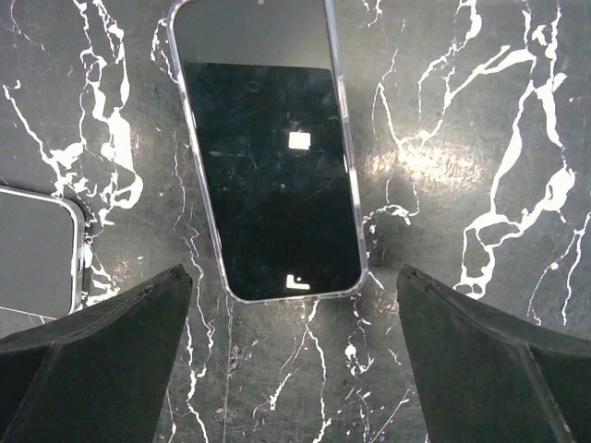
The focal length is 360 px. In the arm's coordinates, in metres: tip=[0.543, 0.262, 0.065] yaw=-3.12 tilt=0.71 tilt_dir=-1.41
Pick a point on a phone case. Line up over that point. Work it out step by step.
Phone case: at (347, 138)
Going straight down, the gripper lands at: (300, 254)
Gap right in the image: about 0.022 m
Gap up in the image: about 0.056 m
Image right, in the arm's axes = (cos(yaw), sin(yaw)) = (cos(-3.12), sin(-3.12)) = (-1.000, -0.022)
Image up, in the arm's axes = (-sin(yaw), cos(yaw)) = (0.022, -1.000)
Move = gap right * image right + gap up * image up = 0.022 * (-1.000, -0.022) + 0.056 * (0.022, -1.000) = (-0.021, -0.056) m
Goal = tip + move = (0.543, 0.262) + (-0.021, -0.056) = (0.522, 0.206) m
Length of the move = sqrt((-0.021)^2 + (-0.056)^2) = 0.060 m
Lined up to begin with (within 0.02 m)? 0.060 >= 0.02, so no
